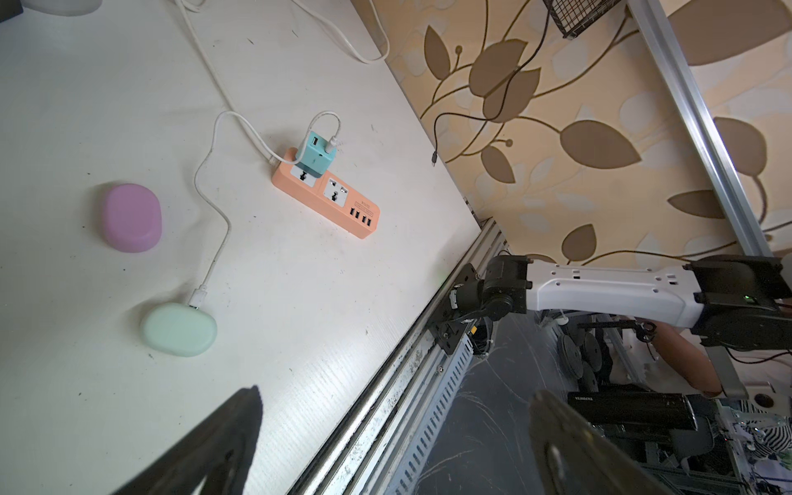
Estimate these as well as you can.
Question: What is the camera-relative position of the teal adapter, in centimetres, with the axes x right, y down, z forward?
Answer: -9.9, -10.6, 35.5

Question: Suppose the camera sits at the origin with axes x right, y down, z forward. Where, in centimetres, is the peach power strip?
Answer: -9.6, -6.8, 38.8

